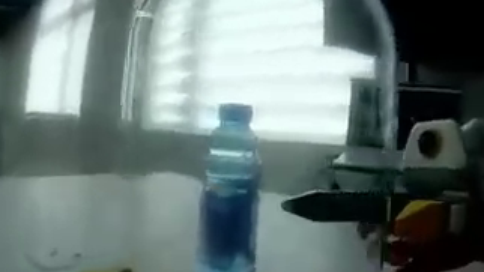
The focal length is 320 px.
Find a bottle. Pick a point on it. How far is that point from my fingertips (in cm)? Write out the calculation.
Where the fingertips would meet: at (248, 266), depth ≈ 12.4 cm
Bottle: at (232, 187), depth ≈ 33.6 cm
Forward = object depth - fingertip depth = 33.6 - 12.4 = 21.2 cm
Right of the fingertips ≈ -2.1 cm
Down from the fingertips ≈ -0.4 cm
Total distance = √(forward² + right² + down²) = √(21.2² + (-2.1)² + (-0.4)²) = 21.3 cm
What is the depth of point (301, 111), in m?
1.396
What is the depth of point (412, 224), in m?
0.160
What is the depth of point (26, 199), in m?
0.602
